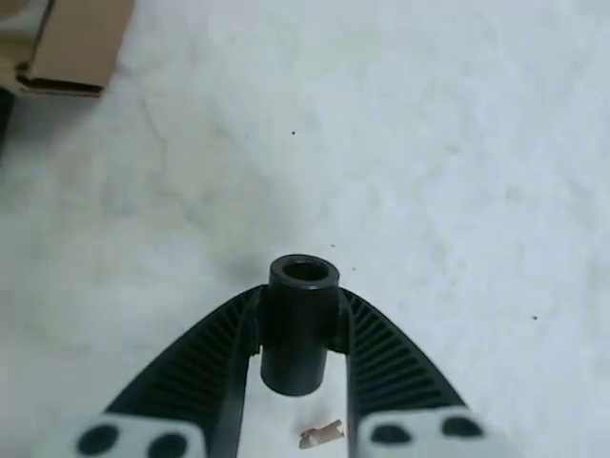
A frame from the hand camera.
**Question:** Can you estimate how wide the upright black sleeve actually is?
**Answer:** ~2.2 centimeters.

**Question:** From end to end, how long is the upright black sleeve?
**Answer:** ~4.0 centimeters.

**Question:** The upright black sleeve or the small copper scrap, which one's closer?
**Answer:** The upright black sleeve.

